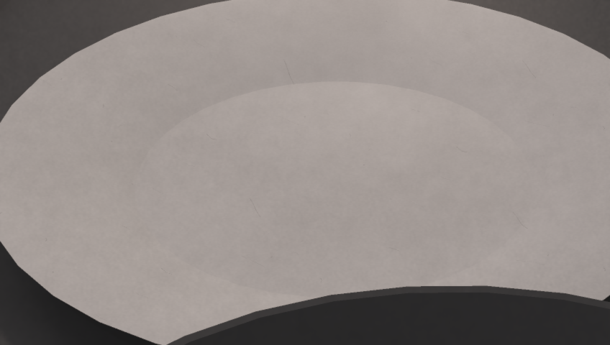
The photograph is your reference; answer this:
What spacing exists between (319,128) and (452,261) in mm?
89

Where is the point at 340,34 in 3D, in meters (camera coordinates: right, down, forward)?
(0.013, -0.049, 0.731)

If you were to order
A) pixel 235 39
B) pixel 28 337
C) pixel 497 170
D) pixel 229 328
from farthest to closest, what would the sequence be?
pixel 235 39, pixel 497 170, pixel 28 337, pixel 229 328

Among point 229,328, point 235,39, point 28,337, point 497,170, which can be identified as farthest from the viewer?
point 235,39

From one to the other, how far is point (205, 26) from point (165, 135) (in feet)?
0.202

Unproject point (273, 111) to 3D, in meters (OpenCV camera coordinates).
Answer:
(-0.011, -0.021, 0.700)

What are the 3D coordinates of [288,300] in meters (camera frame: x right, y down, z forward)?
(-0.005, 0.038, 0.603)

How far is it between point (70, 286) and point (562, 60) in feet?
0.677

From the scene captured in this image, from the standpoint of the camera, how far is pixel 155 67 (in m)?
0.712

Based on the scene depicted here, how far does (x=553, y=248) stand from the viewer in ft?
2.022

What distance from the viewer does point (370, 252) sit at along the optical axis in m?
0.627

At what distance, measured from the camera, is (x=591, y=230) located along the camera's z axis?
622 millimetres

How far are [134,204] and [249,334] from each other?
132 millimetres

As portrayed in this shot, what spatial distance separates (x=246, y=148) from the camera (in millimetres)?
680

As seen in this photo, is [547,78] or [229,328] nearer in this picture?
[229,328]

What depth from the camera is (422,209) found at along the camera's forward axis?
2.122 feet

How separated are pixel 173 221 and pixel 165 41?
0.102 meters

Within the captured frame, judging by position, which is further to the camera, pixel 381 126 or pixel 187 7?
pixel 187 7

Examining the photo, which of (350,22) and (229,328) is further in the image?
(350,22)

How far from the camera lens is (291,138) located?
685 millimetres

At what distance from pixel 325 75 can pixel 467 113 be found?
0.055m

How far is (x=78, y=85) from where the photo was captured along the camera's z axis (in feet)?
2.293

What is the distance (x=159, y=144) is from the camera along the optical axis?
0.683m
